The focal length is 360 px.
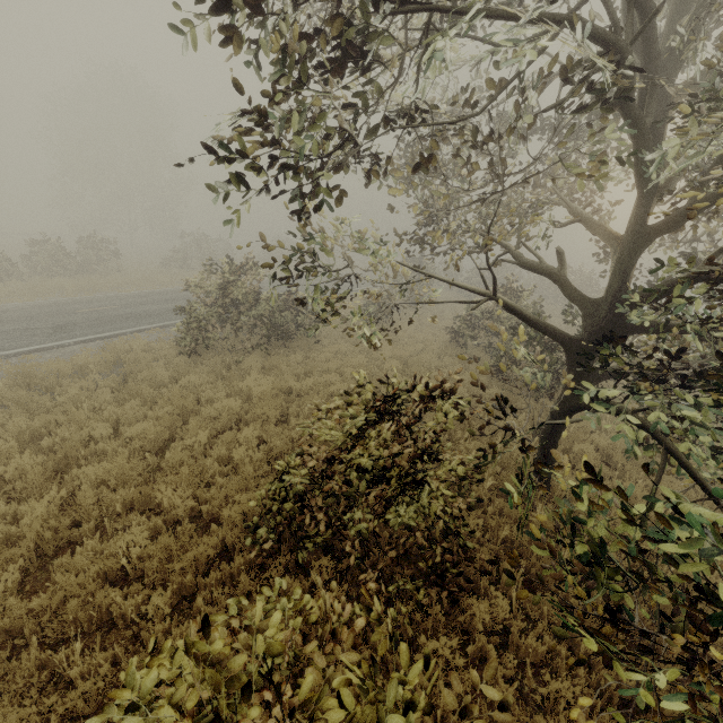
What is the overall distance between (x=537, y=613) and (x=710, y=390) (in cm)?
362

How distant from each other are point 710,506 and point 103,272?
110 feet

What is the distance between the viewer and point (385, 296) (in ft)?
60.4

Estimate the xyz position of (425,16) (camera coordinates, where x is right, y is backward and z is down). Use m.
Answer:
(1.07, -6.08, -5.81)

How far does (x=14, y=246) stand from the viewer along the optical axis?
3434cm

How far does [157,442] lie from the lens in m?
7.72

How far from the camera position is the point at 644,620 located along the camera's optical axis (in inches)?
192

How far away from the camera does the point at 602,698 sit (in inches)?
154

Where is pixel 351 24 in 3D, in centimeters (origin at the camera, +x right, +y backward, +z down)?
(-8, -300, -280)

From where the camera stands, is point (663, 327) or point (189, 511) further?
point (189, 511)

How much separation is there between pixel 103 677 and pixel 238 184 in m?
5.37

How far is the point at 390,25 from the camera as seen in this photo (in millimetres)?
2996

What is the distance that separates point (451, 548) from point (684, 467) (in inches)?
125

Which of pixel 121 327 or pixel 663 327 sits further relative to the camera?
pixel 121 327

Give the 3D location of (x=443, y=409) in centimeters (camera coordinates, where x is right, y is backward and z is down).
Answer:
(105, -464, 62)

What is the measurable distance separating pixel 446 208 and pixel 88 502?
8607 millimetres

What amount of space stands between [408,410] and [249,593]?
96.3 inches

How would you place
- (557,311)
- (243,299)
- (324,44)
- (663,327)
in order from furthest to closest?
1. (557,311)
2. (243,299)
3. (663,327)
4. (324,44)

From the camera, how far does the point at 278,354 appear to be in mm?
13594

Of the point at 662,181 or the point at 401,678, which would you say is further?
the point at 662,181

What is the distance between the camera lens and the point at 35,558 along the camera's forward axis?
16.5 ft

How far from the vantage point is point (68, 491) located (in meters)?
6.18

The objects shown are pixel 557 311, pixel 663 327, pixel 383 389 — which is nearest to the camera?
pixel 663 327
